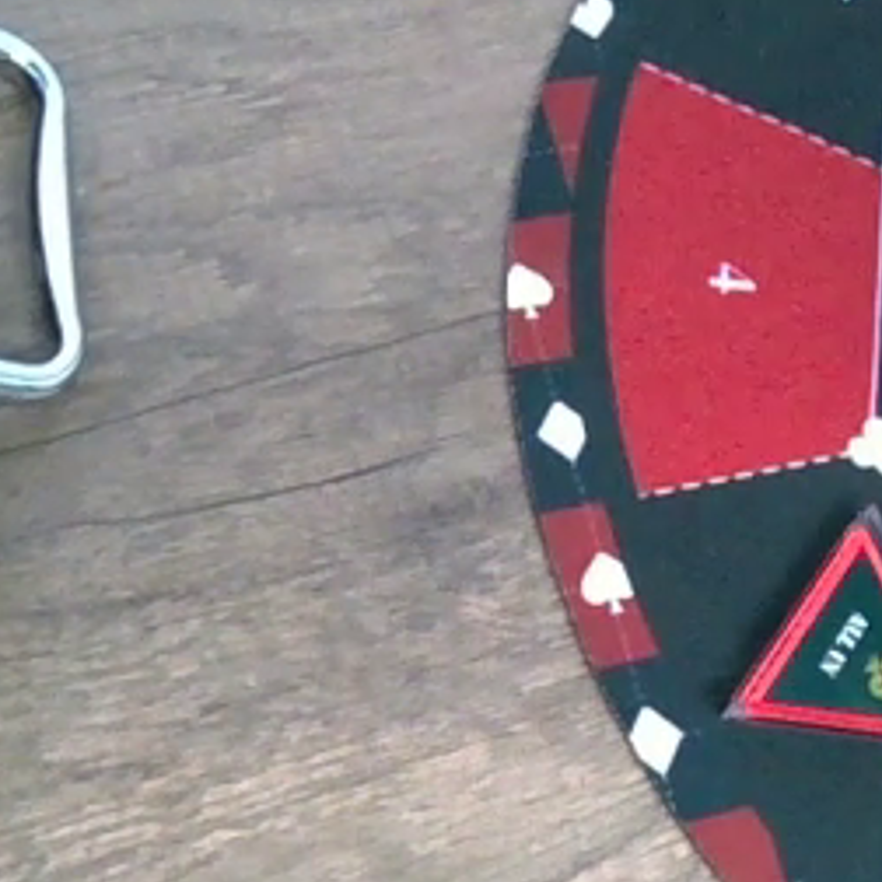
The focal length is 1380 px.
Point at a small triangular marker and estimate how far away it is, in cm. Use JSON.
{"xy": [852, 663], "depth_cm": 35.2}
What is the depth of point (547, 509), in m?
0.35
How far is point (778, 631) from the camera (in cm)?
35.1
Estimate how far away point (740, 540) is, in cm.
36.1
